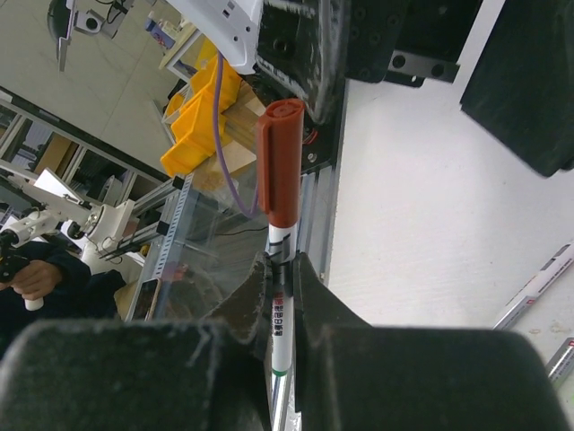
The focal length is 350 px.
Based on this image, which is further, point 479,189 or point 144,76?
point 144,76

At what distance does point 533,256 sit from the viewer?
10.10 inches

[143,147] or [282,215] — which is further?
[143,147]

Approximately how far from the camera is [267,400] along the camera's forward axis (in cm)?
6.6

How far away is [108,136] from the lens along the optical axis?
8.081 feet

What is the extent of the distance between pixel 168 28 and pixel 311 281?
2.402 metres

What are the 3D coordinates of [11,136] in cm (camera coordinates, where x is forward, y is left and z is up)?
(227.0, 182.2, 53.2)

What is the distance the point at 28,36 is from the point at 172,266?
2364 millimetres

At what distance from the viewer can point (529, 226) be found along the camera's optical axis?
0.874ft

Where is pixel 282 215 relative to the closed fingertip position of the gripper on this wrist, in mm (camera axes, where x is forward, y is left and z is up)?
(-31, 0, 18)

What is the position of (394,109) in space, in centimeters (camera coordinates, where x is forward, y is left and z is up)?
(43.1, -13.1, 13.4)

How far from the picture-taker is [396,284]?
1.075 ft

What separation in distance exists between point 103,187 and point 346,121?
8.764ft

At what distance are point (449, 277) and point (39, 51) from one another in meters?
2.805

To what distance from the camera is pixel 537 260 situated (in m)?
0.253

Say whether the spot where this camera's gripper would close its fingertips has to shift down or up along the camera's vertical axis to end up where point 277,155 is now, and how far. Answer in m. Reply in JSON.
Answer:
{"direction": "up", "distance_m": 0.036}

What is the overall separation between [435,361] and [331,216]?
1.323 ft

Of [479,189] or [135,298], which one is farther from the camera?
[135,298]

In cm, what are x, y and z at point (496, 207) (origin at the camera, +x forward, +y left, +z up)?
(29.1, -17.5, 0.8)

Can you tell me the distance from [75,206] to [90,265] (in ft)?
0.724

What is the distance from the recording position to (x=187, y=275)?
65.3 centimetres

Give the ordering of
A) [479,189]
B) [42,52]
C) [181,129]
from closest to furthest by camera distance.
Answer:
[479,189] → [181,129] → [42,52]

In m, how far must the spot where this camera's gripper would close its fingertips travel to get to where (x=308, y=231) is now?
0.306

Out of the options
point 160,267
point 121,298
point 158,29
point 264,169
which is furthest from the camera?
point 158,29

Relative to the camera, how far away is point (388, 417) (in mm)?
29

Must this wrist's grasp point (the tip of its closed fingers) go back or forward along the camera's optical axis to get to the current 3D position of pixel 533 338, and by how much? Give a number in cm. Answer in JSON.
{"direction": "forward", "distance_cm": 8.6}

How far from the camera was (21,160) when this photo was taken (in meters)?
2.317
